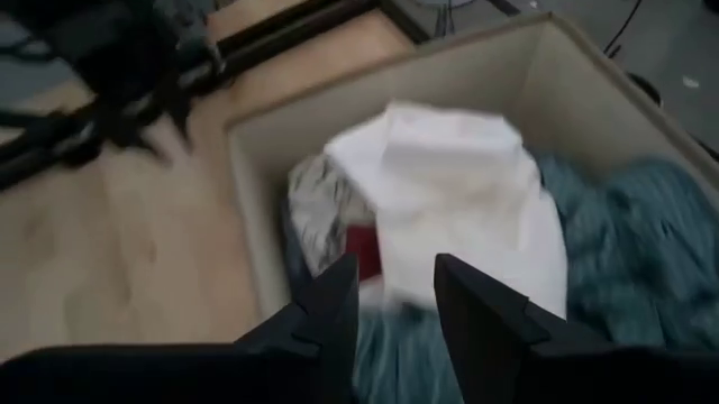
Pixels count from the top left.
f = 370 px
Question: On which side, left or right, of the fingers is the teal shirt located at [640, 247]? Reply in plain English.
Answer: Right, as far as I can tell.

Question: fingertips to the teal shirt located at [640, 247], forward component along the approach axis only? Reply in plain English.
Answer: 11.3 cm.

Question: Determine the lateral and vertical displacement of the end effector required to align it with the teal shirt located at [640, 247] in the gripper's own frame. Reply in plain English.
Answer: You'd move 16.9 cm right and 5.1 cm down.

